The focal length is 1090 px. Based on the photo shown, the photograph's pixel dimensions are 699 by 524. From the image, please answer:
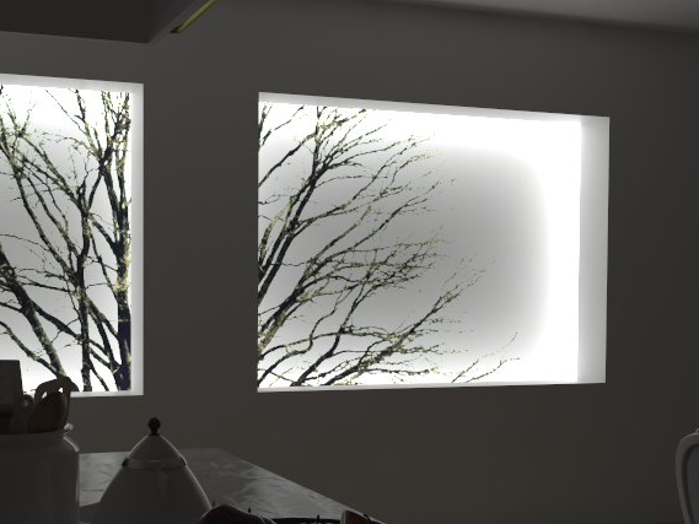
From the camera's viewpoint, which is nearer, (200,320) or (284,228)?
(200,320)

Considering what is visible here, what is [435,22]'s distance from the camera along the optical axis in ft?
16.2

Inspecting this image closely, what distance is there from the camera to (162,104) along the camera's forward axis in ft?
14.5

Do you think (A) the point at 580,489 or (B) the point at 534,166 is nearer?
(A) the point at 580,489

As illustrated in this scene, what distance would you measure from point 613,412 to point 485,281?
34.7 inches

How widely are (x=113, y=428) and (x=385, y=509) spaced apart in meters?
1.28

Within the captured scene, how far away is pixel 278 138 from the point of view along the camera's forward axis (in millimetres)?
5059

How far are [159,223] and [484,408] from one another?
1.72 metres

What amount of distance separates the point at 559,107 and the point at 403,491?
1915mm

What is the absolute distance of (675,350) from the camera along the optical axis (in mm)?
5433

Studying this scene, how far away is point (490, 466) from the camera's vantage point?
197 inches

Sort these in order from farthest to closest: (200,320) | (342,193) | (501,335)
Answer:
(501,335) → (342,193) → (200,320)

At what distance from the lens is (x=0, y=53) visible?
13.7 feet

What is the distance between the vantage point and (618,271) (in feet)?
17.4

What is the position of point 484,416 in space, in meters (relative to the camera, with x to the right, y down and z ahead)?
(0.61, 0.71, 4.99)

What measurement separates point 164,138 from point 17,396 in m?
3.27

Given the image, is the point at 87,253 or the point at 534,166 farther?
the point at 534,166

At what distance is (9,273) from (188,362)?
2.86ft

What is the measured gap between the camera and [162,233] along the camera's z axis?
4.41 metres

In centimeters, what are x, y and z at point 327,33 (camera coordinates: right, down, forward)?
(-10, -97, 472)

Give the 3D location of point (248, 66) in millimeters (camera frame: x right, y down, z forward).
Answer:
(-421, -811, 4578)

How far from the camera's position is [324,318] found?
5.13 m

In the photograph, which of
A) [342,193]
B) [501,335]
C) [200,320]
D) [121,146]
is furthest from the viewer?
[501,335]
